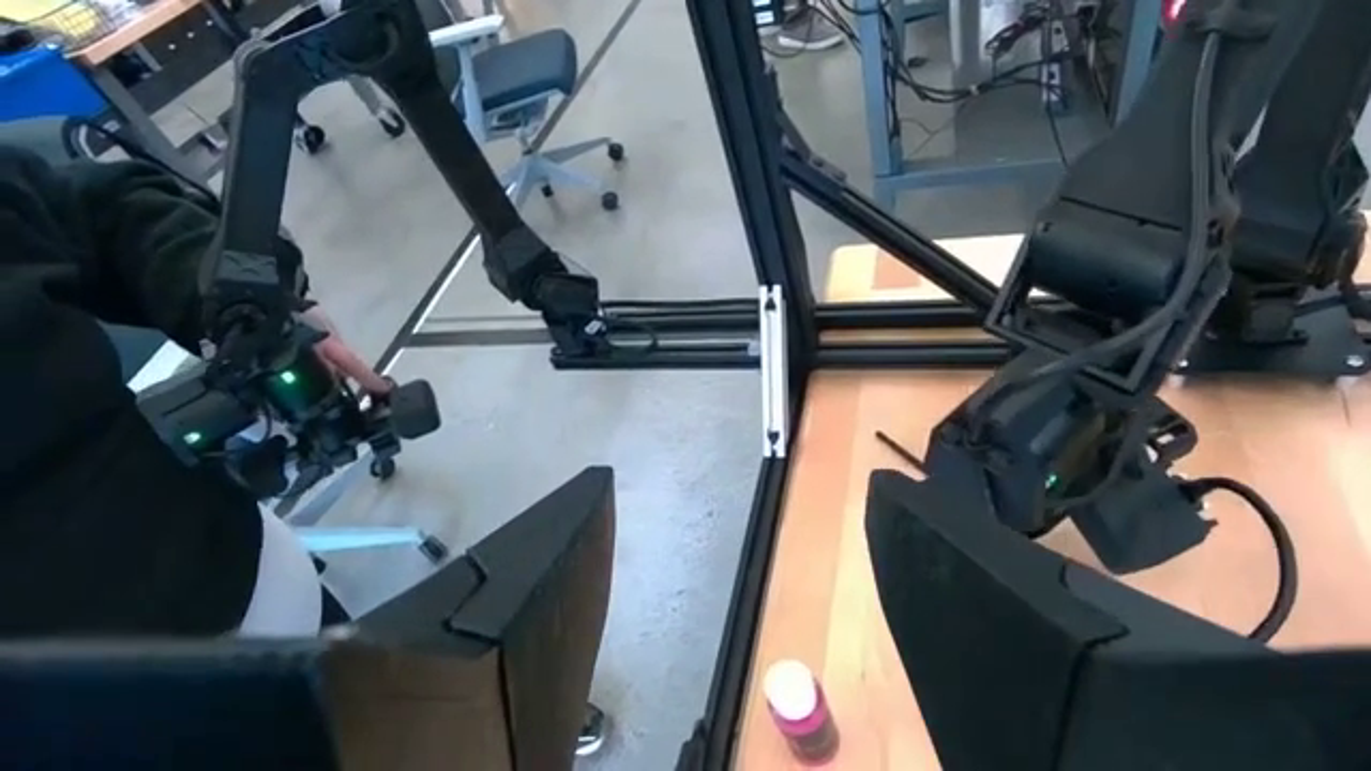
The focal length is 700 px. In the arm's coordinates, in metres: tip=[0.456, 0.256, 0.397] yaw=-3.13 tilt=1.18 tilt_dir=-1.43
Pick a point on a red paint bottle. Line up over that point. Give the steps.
Red paint bottle: pixel (797, 705)
Going straight down, the gripper lands: below the image
Gap right in the image ≈ -0.042 m
Gap up in the image ≈ 0.086 m
Image right, in the arm's axes = (cos(yaw), sin(yaw)) = (cos(-3.13), sin(-3.13)) = (-1.000, -0.012)
Image up, in the arm's axes = (-sin(yaw), cos(yaw)) = (0.012, -1.000)
Move = gap right * image right + gap up * image up = -0.042 * (-1.000, -0.012) + 0.086 * (0.012, -1.000) = (0.043, -0.085) m
New position = tip + move = (0.456, 0.256) + (0.043, -0.085) = (0.499, 0.171) m
Distance to move = sqrt(0.043^2 + (-0.085)^2) = 0.095 m
Lined up before moving (within 0.02 m)? 0.095 >= 0.02, so no
